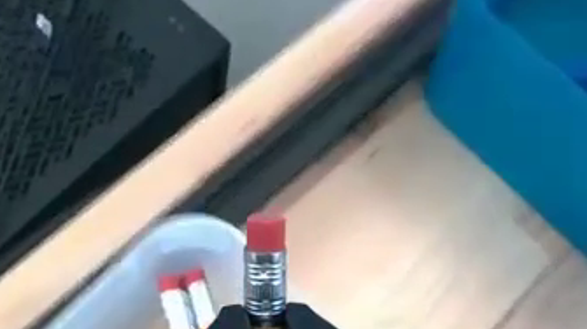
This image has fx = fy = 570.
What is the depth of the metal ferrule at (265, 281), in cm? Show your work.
True size ≈ 1.3 cm
Edges: (265, 252), (265, 322)
Size in pixels = 322 − 252 = 70 px
Depth = focal length × true size / size in pixels = 570 × 1.3 / 70 = 10.6 cm
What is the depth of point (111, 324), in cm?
19.1
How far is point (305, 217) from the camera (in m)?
0.23
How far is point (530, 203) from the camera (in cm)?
23.1
